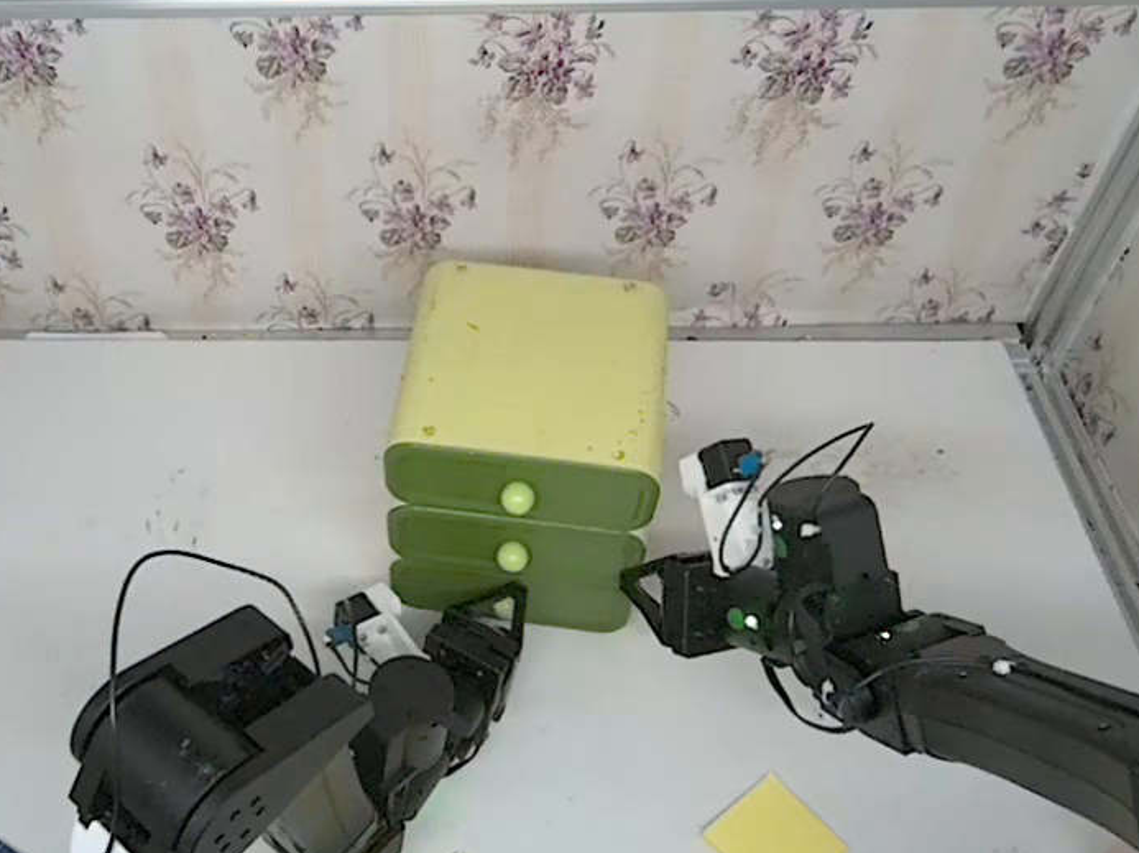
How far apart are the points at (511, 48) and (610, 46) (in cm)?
8.6
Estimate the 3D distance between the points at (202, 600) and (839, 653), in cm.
36.8
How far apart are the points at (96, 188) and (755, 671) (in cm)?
74.6
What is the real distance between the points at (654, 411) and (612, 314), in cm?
9.7
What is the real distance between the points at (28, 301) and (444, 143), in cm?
46.3
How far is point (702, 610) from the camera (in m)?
0.827
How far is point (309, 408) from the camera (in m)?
1.240
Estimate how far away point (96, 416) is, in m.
1.218
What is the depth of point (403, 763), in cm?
80.5
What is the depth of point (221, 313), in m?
1.242
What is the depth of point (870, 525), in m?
0.720
